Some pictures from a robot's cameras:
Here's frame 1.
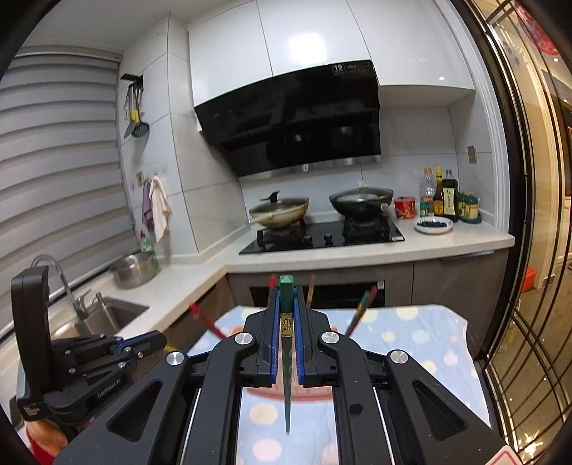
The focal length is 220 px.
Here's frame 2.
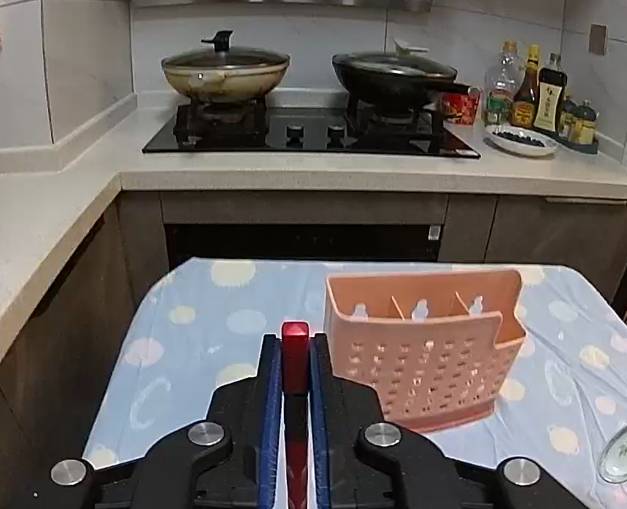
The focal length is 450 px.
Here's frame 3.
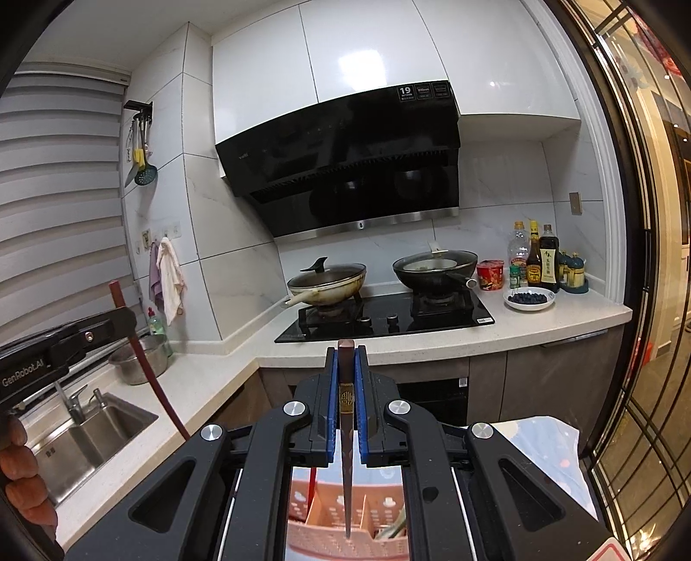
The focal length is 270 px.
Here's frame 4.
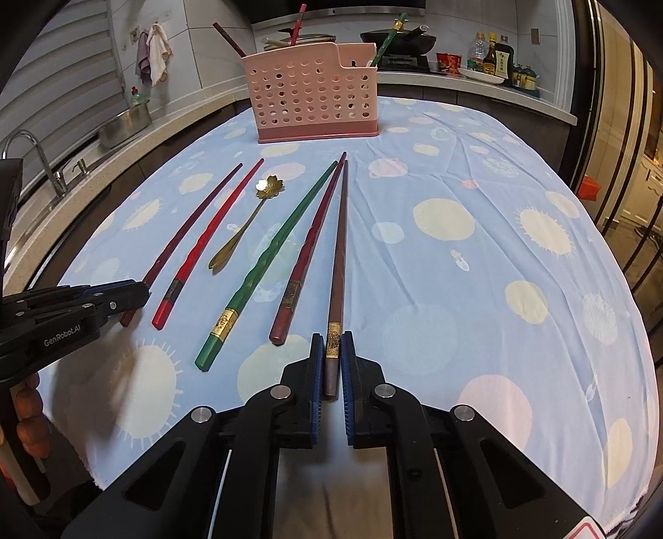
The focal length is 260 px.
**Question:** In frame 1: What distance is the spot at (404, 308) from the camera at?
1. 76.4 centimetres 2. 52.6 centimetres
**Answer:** 2

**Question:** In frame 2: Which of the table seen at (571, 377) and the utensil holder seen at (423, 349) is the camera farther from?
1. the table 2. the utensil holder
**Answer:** 1

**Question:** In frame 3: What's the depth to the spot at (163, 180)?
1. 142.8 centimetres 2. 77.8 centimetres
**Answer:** 2

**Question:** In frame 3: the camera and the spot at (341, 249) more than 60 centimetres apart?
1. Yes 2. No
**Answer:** 1

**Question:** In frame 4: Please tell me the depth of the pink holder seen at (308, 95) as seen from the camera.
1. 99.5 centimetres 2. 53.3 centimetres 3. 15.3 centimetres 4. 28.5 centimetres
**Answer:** 4

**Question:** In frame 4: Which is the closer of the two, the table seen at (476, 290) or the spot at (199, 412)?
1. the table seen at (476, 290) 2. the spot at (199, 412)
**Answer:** 2

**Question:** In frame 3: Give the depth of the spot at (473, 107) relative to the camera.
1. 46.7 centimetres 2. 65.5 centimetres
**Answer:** 2

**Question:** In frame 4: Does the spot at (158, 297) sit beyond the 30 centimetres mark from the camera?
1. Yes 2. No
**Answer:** 2

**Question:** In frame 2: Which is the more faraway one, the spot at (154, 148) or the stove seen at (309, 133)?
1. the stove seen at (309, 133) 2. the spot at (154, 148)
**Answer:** 1

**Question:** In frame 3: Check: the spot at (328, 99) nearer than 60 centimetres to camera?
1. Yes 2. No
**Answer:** 2

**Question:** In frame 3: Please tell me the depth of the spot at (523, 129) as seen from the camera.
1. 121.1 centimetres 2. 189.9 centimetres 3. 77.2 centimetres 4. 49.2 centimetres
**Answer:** 3

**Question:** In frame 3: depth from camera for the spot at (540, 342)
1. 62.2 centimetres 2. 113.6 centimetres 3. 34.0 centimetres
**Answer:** 1

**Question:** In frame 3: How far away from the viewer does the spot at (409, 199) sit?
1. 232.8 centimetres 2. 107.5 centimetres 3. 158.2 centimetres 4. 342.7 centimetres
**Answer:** 2

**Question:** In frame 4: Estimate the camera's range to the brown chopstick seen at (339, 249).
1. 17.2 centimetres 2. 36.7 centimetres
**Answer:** 1

